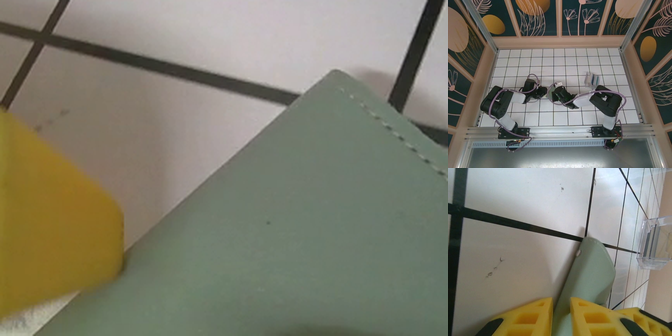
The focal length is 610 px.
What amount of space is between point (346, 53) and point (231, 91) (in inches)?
1.09

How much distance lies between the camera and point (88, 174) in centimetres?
14.9

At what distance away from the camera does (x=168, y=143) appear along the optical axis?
0.14m

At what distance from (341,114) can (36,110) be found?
0.283 ft

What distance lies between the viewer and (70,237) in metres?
0.10

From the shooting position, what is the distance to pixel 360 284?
0.331 feet

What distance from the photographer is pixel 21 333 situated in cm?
13.7

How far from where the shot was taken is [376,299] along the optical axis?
0.325 ft

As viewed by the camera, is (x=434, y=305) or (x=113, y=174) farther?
(x=113, y=174)

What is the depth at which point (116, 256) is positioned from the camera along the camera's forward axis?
117 mm

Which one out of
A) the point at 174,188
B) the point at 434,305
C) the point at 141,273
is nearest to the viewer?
the point at 434,305

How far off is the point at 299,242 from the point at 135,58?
2.96 inches

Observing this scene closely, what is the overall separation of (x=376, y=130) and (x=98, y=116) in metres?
0.07

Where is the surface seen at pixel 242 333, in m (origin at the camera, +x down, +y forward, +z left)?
(0.029, 0.106, -0.003)

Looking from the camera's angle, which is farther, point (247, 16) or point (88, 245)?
point (247, 16)

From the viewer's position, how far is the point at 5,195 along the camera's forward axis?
9.1 centimetres

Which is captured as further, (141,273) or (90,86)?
(90,86)

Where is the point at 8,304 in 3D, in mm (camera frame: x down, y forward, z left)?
(20, 90, 32)

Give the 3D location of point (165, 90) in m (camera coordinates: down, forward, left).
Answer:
(-0.019, 0.152, 0.015)

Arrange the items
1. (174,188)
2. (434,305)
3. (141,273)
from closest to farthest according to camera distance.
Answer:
(434,305), (141,273), (174,188)

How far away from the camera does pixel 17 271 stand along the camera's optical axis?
92 mm

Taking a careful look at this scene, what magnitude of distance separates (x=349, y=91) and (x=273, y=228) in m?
0.03

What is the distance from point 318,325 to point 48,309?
6.6cm
